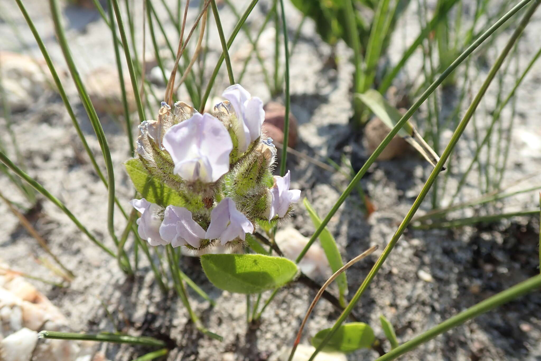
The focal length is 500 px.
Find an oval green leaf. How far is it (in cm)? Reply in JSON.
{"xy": [247, 272], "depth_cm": 11.3}
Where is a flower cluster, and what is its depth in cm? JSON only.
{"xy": [211, 173], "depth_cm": 9.9}
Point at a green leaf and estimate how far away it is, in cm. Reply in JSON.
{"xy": [329, 252], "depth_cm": 13.5}
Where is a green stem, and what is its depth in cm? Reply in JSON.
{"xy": [103, 338], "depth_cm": 12.4}
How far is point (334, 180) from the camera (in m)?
0.200
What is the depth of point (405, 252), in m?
0.173
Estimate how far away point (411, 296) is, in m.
0.163
